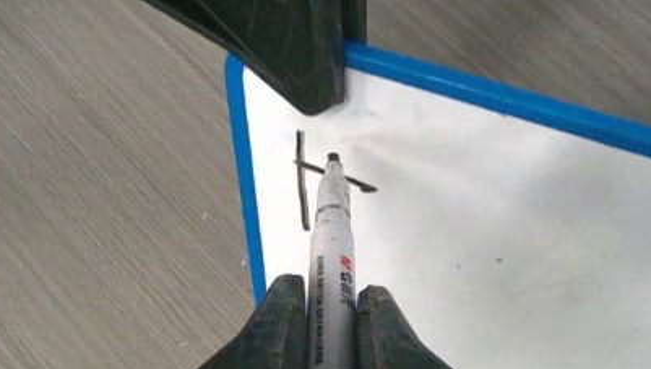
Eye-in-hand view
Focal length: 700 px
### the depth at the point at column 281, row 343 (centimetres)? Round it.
Roughly 11cm from the viewpoint.

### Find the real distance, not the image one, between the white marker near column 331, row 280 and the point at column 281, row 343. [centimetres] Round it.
Estimated: 4cm.

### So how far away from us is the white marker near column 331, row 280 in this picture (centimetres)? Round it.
Estimated at 14cm.

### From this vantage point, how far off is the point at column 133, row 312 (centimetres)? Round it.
Depth: 39cm.

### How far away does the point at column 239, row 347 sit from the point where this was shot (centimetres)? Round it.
Estimated at 11cm.

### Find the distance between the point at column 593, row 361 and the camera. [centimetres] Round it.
About 22cm.

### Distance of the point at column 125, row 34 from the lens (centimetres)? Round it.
Depth: 42cm.

